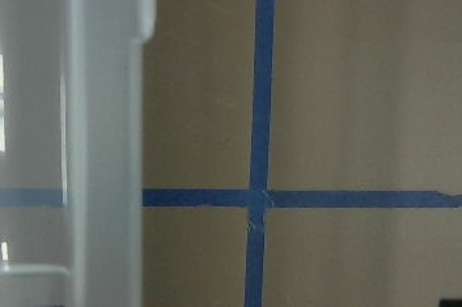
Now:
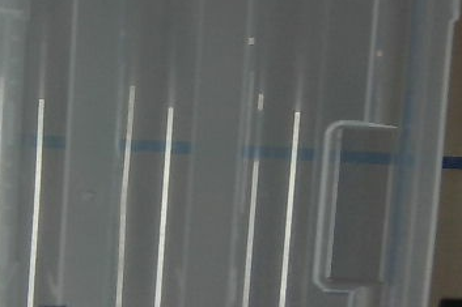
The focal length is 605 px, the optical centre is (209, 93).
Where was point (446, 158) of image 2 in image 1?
[325, 193]
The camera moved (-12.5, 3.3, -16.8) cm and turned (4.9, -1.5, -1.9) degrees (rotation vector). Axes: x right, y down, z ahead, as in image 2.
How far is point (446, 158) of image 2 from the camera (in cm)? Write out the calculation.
In image 1: (325, 193)
Lens distortion: small
Corrected for the turn = (325, 193) rotated by (-4.9, 1.5, 1.9) degrees = (339, 252)
Parallax in x = 339 − 446 = -107 px
Pixels from centre = 339 − 209 = 130 px
Depth = (focal length × move right − pixels from centre × move ahead) / parallax = (605 × (-12.5) − 130 × (-16.8)) / (-107) = (-7562.5 − (-2184)) / (-107) = -5378.5 / (-107) = 50.3 cm
